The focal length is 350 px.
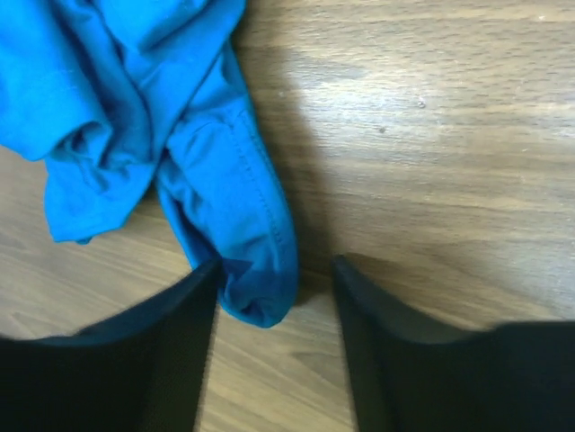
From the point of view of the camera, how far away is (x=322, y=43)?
0.453ft

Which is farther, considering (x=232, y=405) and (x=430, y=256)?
(x=232, y=405)

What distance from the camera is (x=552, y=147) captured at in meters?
0.11

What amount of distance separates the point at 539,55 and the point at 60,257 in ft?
0.99

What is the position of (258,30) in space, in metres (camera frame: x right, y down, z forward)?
(-0.014, -0.081, 0.151)

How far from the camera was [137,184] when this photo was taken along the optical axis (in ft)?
0.51

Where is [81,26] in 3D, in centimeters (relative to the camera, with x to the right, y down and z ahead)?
(-7.6, -6.9, 12.7)

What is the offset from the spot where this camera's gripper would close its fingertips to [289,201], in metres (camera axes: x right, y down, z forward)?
(0.006, -0.027, 0.009)

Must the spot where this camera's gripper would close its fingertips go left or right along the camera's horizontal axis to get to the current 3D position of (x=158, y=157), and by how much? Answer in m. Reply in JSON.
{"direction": "left", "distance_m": 0.049}

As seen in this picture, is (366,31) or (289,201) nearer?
(366,31)

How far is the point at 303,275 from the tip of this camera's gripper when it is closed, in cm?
1.8

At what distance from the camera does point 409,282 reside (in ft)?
0.45

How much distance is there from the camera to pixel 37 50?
11.8 cm

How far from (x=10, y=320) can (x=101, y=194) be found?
0.827ft

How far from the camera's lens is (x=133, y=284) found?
22.3 cm

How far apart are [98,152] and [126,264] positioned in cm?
11.1

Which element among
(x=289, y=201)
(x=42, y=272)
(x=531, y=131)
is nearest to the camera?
(x=531, y=131)

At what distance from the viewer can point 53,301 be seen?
0.28m

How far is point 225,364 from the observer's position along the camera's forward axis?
0.20 metres

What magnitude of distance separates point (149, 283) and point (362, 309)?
160 millimetres

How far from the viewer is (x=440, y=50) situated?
119mm

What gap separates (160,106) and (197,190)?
0.114ft

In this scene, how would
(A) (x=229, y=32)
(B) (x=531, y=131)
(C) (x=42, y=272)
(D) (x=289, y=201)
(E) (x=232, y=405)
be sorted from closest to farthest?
(B) (x=531, y=131) → (A) (x=229, y=32) → (D) (x=289, y=201) → (E) (x=232, y=405) → (C) (x=42, y=272)

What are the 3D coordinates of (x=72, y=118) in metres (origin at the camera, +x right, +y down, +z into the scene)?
(-0.074, -0.034, 0.119)

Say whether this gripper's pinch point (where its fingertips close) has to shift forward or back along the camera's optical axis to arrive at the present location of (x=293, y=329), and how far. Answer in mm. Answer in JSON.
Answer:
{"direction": "forward", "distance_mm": 20}

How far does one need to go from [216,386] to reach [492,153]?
0.602ft

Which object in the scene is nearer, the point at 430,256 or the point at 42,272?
the point at 430,256
